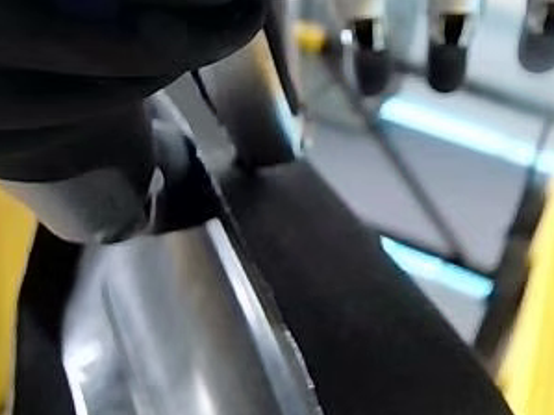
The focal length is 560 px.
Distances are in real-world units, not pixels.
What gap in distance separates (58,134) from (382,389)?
0.07 metres

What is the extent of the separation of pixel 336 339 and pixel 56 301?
17.5cm

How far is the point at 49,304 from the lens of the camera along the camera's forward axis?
0.812 feet

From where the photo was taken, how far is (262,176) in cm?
11.0

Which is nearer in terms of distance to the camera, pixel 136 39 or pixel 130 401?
pixel 136 39

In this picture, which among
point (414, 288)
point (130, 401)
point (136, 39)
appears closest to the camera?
point (136, 39)

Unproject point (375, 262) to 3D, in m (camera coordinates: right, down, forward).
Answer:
(0.018, 0.010, 0.105)

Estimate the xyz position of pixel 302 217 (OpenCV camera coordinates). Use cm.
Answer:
(0.5, 0.2, 10.7)

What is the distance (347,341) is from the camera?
0.10 metres

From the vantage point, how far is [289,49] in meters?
0.11

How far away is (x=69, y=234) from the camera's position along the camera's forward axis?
0.322ft

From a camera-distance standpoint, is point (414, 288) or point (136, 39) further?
point (414, 288)

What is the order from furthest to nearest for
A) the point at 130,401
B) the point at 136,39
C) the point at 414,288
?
the point at 130,401 → the point at 414,288 → the point at 136,39

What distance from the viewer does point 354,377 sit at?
10.3cm

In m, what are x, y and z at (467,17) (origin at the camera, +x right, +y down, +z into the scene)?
(0.057, -0.057, 0.157)

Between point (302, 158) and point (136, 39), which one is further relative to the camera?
point (302, 158)

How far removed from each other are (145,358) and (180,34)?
0.14 meters

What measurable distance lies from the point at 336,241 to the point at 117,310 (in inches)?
4.24

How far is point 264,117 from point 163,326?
8.6 centimetres

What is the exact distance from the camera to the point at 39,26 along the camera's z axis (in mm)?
52

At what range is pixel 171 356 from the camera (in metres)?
0.17

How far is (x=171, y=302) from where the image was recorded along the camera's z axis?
16.9 cm
